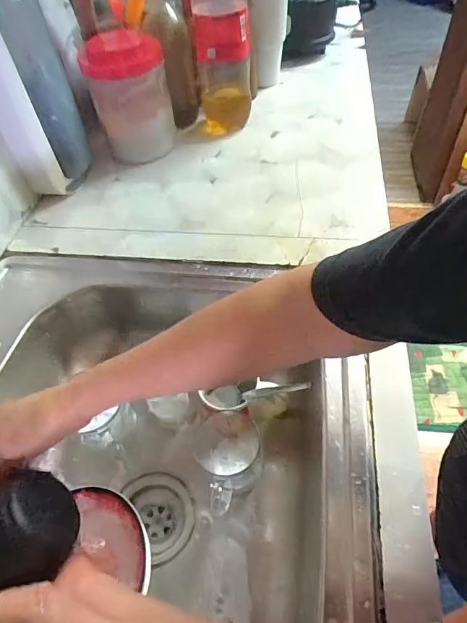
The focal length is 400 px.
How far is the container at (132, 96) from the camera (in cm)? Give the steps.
Endpoints: (112, 29), (151, 162)
Actual size ~ 26.9 cm
Size in pixels = sqrt((151 - 112)**2 + (162 - 29)**2) = 139 px
Depth = focal length * actual size / size in pixels = 400 * 26.9 / 139 = 77.4 cm
